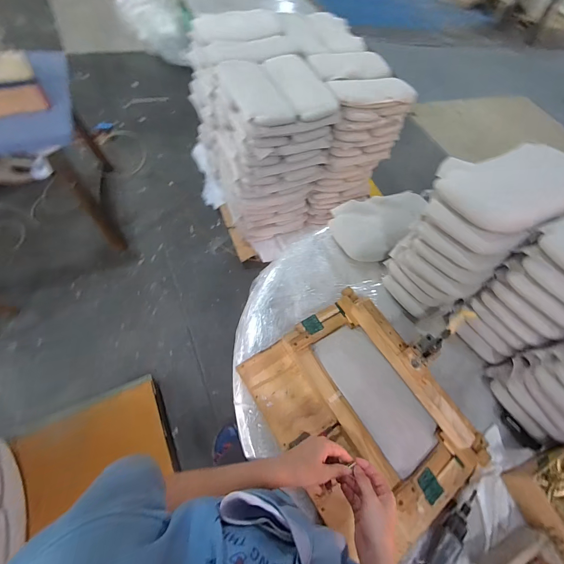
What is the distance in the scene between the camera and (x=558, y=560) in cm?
57.1

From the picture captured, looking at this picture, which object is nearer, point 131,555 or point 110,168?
point 131,555

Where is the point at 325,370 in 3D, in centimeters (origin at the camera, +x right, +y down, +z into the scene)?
(11.7, 22.6, 77.3)

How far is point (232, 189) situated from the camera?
5.154ft

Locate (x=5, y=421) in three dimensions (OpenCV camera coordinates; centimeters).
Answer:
(-120.4, 60.8, 145.5)

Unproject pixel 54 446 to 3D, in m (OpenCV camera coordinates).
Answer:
(-0.868, 0.632, 1.263)

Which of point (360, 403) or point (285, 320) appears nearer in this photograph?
point (360, 403)

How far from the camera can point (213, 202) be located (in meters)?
2.102

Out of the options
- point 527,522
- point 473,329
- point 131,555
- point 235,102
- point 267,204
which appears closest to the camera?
point 131,555

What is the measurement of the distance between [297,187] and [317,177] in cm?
12.9

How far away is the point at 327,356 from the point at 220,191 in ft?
5.190

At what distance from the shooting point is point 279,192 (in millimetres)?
1583

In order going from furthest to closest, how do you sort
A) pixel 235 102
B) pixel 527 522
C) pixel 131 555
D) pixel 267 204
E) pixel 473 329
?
pixel 267 204
pixel 235 102
pixel 473 329
pixel 527 522
pixel 131 555

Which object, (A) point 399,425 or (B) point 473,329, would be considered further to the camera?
(B) point 473,329

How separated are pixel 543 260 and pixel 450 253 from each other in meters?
0.191

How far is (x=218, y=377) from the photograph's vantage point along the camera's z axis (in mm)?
1600

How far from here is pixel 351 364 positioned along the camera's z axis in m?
0.771

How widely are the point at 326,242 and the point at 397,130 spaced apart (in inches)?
37.13

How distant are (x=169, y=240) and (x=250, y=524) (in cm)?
191.4

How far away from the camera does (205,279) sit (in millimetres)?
1828

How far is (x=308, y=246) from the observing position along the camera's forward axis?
105.4cm

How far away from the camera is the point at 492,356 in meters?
0.817

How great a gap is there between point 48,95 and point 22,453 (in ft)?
4.777
